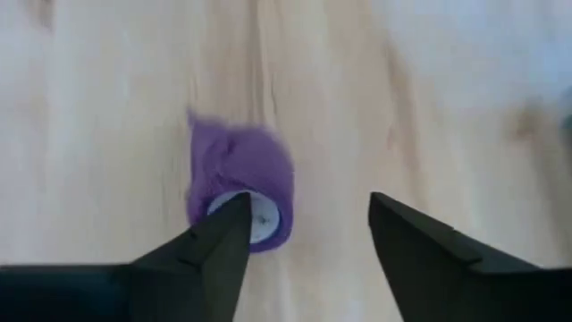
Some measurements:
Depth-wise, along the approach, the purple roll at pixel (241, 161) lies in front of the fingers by 1 cm.
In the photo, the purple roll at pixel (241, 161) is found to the left of the gripper.
